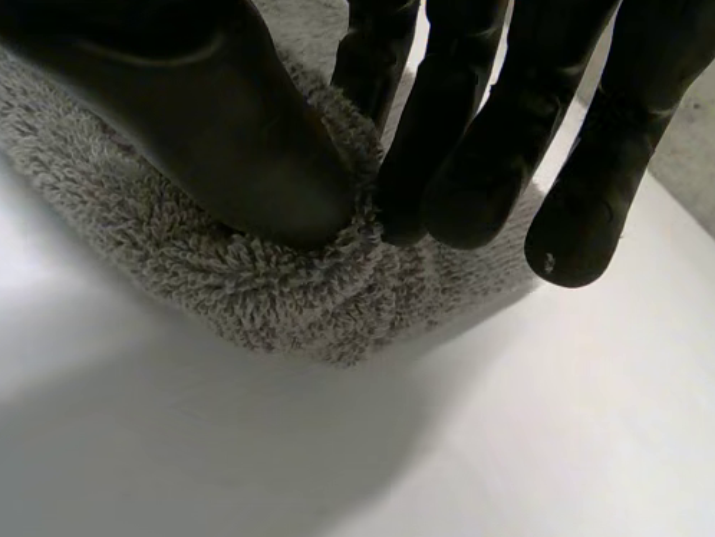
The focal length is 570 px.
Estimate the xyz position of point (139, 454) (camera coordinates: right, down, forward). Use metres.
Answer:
(-0.048, 0.041, 0.125)

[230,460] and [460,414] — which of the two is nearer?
[230,460]

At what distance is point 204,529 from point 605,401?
0.18 m

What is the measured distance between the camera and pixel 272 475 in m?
0.14

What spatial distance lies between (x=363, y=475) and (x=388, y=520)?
0.01 meters

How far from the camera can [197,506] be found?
124 mm

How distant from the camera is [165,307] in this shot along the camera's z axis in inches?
5.92

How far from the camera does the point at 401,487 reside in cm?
15.4

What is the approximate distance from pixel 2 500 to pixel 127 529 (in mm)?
23

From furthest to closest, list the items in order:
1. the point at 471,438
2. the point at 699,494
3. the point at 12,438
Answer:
the point at 699,494
the point at 471,438
the point at 12,438

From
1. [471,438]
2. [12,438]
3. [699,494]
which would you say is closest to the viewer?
[12,438]

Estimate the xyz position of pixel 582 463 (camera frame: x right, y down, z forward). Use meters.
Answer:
(0.084, 0.073, 0.203)

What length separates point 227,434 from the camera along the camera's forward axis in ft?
0.45

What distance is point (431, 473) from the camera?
162 mm

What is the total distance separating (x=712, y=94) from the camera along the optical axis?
0.56 meters

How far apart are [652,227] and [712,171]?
0.524ft

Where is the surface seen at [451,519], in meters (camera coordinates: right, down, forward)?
(0.027, 0.071, 0.156)

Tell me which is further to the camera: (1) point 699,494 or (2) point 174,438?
(1) point 699,494

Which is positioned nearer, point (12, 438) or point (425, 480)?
point (12, 438)

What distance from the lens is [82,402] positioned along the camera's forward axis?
5.02 inches

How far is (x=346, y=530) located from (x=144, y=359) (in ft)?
0.21

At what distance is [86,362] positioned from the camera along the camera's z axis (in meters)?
0.13
